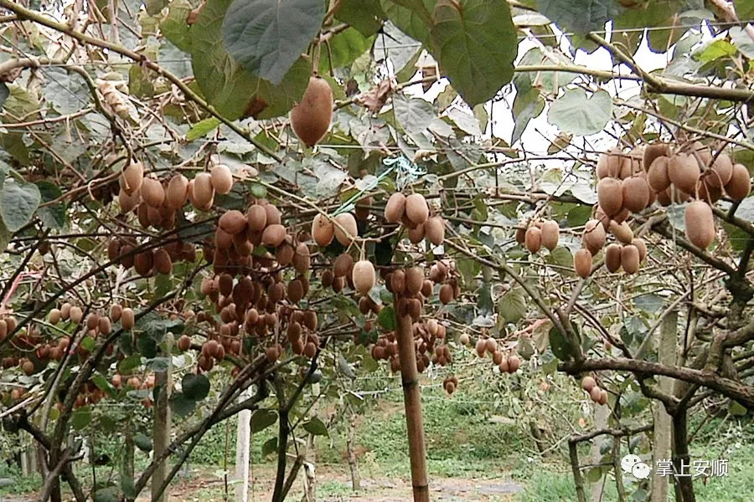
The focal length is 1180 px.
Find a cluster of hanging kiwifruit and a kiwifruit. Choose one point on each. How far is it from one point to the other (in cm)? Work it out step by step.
Cluster of hanging kiwifruit: at (415, 217), depth ≈ 196.5 cm
Kiwifruit: at (313, 112), depth ≈ 135.0 cm
Offset in the image plane ≈ 17.1 cm
Depth offset = 196.5 − 135.0 = 61.5 cm
Total distance = √(offset in the image plane² + depth offset²) = √(17.1² + 61.5²) = 63.8 cm
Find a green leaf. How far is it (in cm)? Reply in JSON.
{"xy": [580, 111], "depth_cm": 168.0}
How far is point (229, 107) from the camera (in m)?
1.297
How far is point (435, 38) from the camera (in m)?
1.166
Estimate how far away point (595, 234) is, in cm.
191.5
